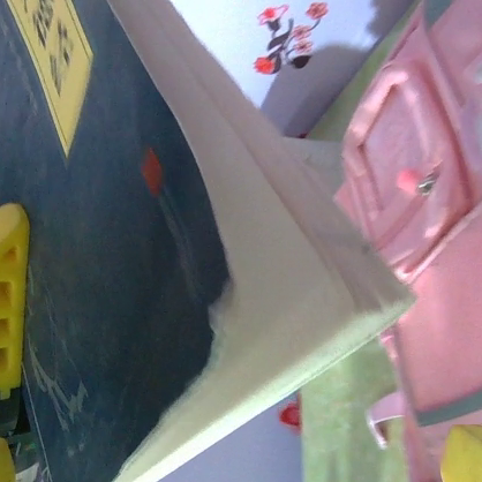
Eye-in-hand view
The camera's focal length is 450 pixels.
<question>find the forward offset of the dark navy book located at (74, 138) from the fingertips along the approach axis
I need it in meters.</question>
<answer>About 0.048 meters.</answer>
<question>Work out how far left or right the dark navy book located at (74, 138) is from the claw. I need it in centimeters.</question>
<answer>3.8 centimeters left.</answer>
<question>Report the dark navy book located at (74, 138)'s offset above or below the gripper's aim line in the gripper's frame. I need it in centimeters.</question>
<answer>5.6 centimeters up.</answer>
